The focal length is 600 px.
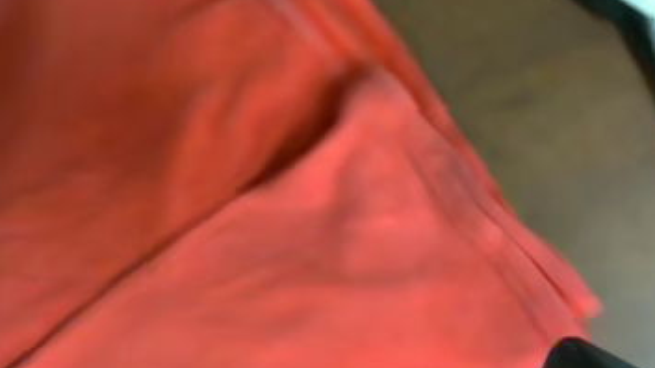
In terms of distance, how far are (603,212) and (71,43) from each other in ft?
0.964

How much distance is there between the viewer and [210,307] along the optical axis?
0.316 meters

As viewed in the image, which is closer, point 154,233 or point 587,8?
point 587,8

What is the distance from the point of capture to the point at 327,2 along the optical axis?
308 millimetres

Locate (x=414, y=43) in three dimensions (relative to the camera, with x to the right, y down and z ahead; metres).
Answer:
(0.043, -0.070, 0.302)

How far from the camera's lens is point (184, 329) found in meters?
0.319

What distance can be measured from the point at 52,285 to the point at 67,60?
13.1 centimetres

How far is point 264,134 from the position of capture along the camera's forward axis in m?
0.314

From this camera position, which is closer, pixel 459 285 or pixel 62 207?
pixel 459 285

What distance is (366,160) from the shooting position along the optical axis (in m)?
0.302

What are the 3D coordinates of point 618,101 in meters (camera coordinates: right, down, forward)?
(0.131, -0.038, 0.286)

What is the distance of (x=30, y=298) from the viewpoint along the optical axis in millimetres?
337

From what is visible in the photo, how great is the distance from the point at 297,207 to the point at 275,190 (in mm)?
14

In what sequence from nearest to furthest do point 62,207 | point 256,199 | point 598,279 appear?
point 598,279
point 256,199
point 62,207

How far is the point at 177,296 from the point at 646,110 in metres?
0.244

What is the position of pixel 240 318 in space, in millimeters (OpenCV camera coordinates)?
(-46, 69, 313)

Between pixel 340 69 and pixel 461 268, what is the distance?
113 millimetres

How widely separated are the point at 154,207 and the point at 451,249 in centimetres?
15.6

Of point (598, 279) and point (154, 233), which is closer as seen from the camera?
point (598, 279)

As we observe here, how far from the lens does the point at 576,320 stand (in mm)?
286

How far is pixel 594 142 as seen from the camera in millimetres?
287

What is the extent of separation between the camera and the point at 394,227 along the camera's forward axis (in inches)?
11.80

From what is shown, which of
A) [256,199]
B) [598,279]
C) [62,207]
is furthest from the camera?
[62,207]
